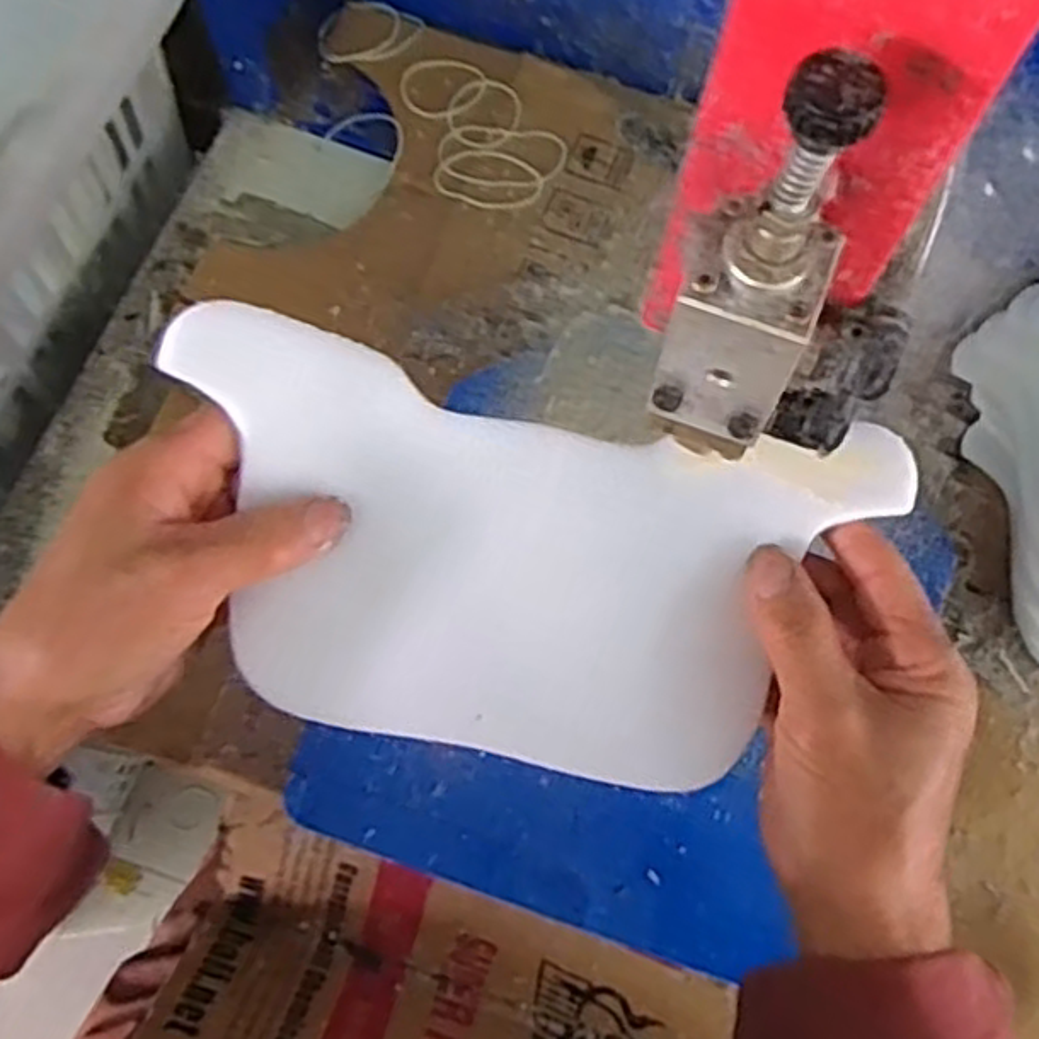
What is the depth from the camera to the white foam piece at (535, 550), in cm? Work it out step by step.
Edges: (157, 359), (913, 507)
True size across the line of sight: about 26.2 cm
Apparent size = sqrt((913 - 157)^2 + (507 - 359)^2) = 770 px
Focal length: about 1010 px
Distance = focal length * true size / apparent size = 1010 * 26.2 / 770 = 34.4 cm
